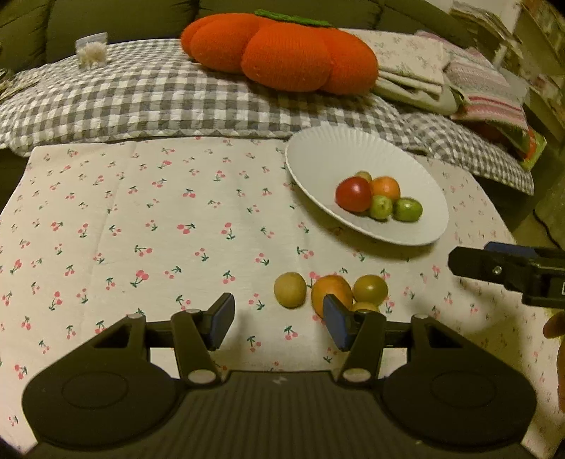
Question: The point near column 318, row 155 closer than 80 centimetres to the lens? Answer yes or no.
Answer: yes

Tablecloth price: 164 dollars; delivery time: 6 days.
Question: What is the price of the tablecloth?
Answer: The tablecloth costs 164 dollars.

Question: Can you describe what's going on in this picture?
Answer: Black grippers reach over a floral-covered table where small round fruits sit beside and inside a white bowl, with an orange pumpkin cushion on a checked cover behind.

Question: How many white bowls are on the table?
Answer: Just one

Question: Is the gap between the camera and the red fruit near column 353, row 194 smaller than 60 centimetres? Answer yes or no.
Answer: yes

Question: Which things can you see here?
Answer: White bowl, small round fruits, floral tablecloth, orange pumpkin cushion, checked fabric, black grippers

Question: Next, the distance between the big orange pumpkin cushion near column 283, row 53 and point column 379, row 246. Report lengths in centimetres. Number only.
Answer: 27.8

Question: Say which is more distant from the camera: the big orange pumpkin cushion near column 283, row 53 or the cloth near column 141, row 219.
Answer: big orange pumpkin cushion

